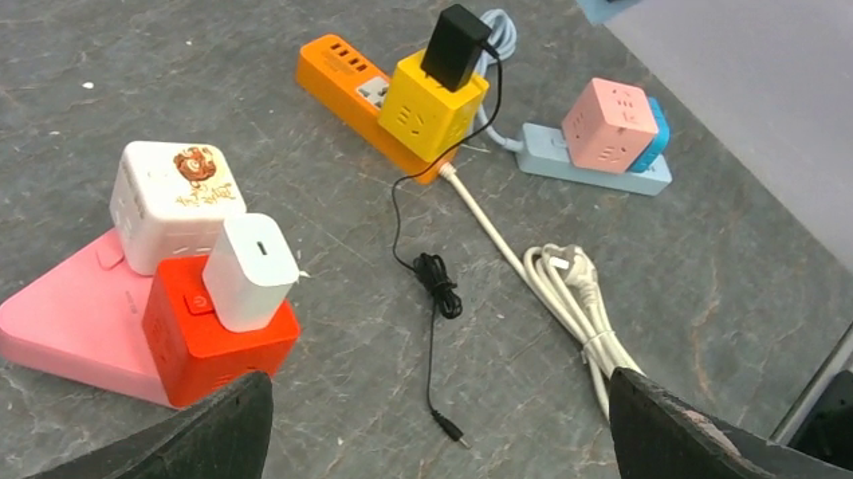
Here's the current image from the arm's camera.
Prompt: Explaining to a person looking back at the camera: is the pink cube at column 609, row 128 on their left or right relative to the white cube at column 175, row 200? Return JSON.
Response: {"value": "left"}

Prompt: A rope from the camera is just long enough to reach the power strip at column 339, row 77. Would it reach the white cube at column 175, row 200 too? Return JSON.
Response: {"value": "yes"}

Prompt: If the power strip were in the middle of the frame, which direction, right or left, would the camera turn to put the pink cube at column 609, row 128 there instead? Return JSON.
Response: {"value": "right"}

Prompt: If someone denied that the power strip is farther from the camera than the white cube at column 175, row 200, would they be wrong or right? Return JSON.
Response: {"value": "wrong"}

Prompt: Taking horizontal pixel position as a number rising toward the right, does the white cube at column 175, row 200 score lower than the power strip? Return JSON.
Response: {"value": "yes"}

